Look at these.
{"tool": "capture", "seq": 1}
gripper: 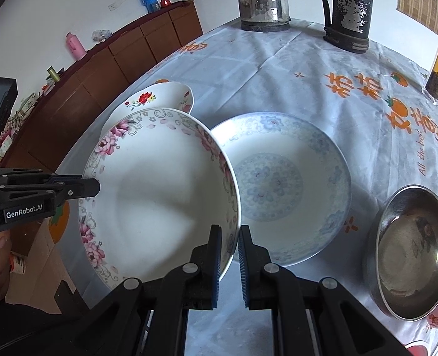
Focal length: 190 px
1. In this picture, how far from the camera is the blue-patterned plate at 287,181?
The range from the camera to the blue-patterned plate at 287,181 is 20.2 cm.
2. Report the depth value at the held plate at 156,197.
The held plate at 156,197 is at a depth of 16.8 cm.
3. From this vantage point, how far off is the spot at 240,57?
The distance between the lens and the spot at 240,57 is 36.4 cm.
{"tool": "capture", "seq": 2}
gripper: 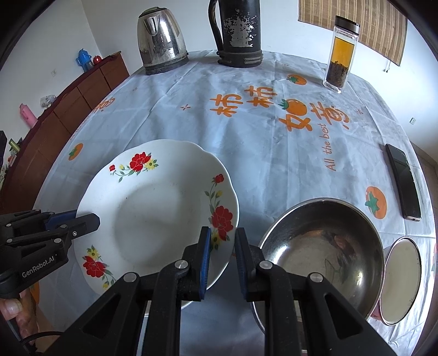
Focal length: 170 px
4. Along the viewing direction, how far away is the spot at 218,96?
The spot at 218,96 has a depth from the camera of 30.2 cm.
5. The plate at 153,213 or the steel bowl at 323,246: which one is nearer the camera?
Of the plate at 153,213 and the steel bowl at 323,246, nearest the camera position is the steel bowl.
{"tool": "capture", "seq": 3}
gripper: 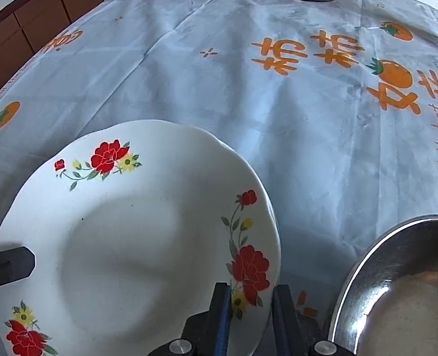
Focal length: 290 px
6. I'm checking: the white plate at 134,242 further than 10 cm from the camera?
yes
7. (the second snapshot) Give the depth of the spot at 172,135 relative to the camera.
The spot at 172,135 lies at roughly 25.8 cm from the camera.
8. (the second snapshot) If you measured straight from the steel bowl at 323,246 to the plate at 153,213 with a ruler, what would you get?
The steel bowl at 323,246 and the plate at 153,213 are 17.0 cm apart.
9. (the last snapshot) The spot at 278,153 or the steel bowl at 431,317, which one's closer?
Of the two, the steel bowl at 431,317 and the spot at 278,153, the one nearest the camera is the steel bowl at 431,317.
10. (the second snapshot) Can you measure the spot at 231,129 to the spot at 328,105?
Going straight from the spot at 231,129 to the spot at 328,105 covers 23.5 cm.
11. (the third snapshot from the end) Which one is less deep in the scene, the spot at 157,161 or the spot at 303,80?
Weighing the spot at 157,161 against the spot at 303,80 for camera distance, the nearer is the spot at 157,161.
